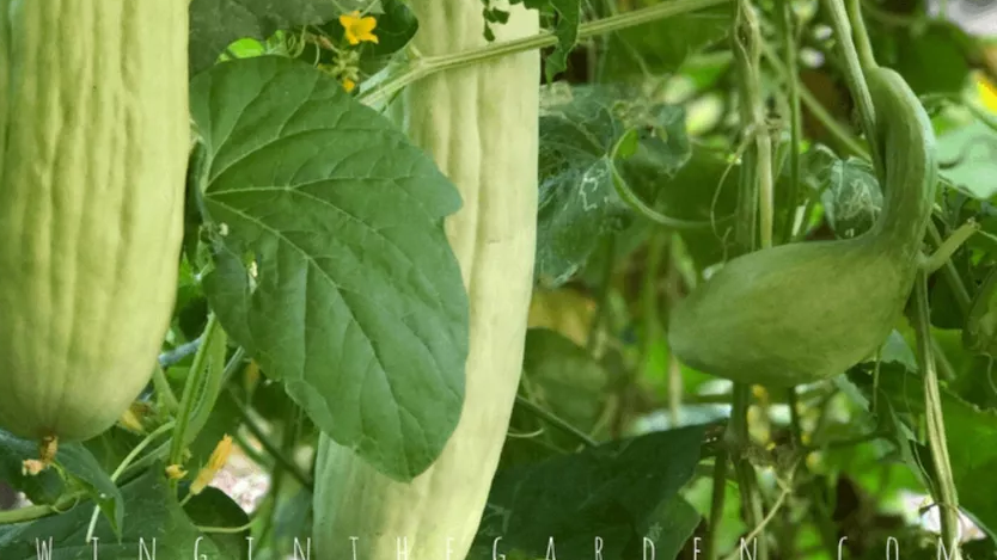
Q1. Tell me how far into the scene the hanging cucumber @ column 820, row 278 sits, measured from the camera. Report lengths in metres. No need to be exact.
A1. 0.73 m.

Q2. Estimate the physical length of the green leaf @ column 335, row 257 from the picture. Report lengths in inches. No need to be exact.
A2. I'd say 6 in.

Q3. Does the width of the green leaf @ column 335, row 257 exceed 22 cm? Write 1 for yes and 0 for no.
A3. 0

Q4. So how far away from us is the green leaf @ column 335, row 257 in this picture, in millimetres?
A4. Estimated at 651 mm.

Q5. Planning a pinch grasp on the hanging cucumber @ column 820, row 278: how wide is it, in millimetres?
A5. The hanging cucumber @ column 820, row 278: about 52 mm.

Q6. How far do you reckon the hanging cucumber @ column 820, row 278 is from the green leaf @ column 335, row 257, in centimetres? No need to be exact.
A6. It comes to 20 cm.

